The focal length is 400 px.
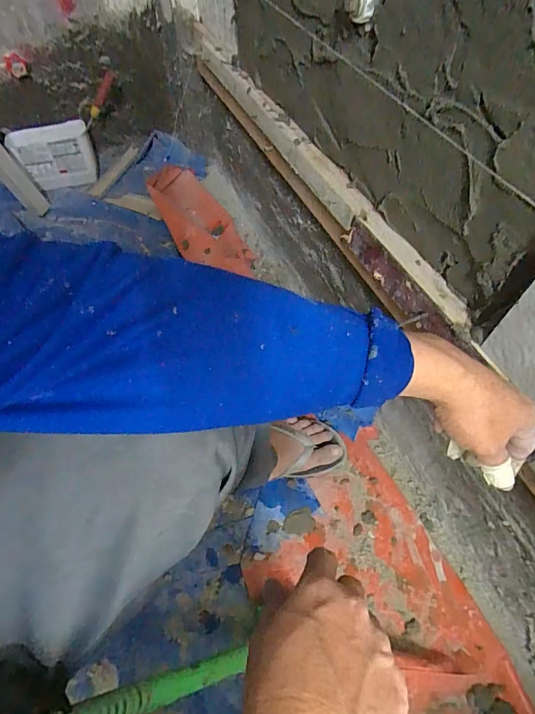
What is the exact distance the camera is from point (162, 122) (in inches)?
47.57

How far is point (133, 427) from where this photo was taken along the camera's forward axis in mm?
233

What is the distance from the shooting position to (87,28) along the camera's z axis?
98.4 cm

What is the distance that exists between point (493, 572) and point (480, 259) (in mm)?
475

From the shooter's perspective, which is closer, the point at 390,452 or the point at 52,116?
the point at 390,452

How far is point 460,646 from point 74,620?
0.549 metres

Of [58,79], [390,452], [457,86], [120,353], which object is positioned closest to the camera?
[120,353]

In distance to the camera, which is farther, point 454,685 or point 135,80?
point 135,80

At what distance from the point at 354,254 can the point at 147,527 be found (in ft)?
1.485

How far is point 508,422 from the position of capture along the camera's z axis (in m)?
0.307

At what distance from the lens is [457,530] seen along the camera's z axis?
653 millimetres

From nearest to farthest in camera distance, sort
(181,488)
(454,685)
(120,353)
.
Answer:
1. (120,353)
2. (181,488)
3. (454,685)

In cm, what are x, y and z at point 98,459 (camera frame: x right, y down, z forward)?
(-10.8, 6.4, 25.6)

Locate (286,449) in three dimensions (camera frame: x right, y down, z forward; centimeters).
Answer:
(3.2, 15.7, 69.9)

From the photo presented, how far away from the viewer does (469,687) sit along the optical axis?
0.569 m

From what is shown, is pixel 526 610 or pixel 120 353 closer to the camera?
pixel 120 353

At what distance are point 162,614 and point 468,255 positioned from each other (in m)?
0.648

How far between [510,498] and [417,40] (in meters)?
0.526

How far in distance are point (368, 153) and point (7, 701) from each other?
0.638m

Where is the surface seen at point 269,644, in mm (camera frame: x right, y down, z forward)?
(1, 155, 225)

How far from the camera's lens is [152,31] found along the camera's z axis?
106.1 cm

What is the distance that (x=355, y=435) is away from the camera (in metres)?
0.753

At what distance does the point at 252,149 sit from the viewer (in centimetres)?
93.5
